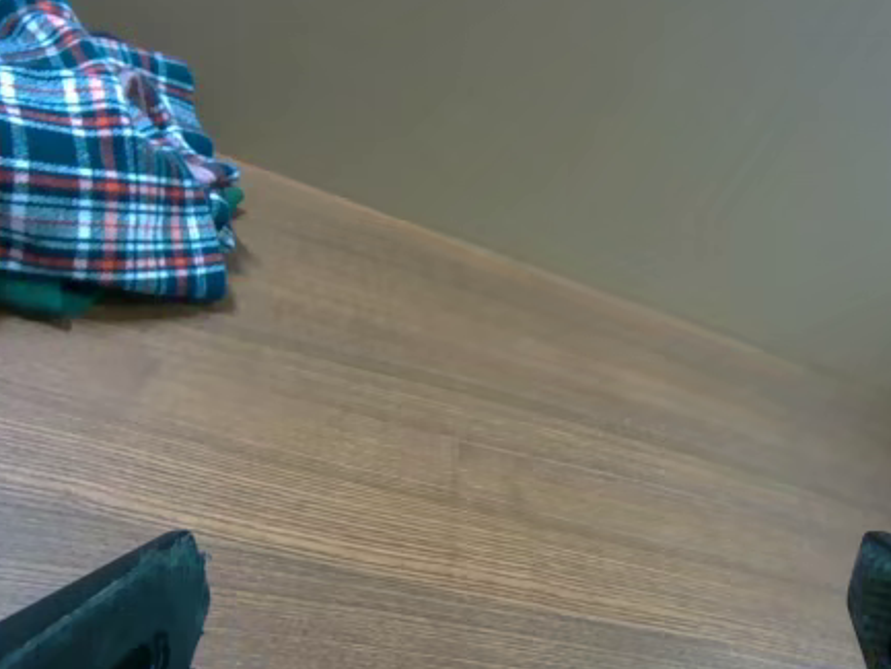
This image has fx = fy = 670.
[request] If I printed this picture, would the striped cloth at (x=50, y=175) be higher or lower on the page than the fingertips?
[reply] In the picture, the striped cloth at (x=50, y=175) appears higher than the fingertips.
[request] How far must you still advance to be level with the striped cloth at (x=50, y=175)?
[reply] Close to 0.240 metres.
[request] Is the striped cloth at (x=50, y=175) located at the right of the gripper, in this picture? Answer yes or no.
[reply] No.
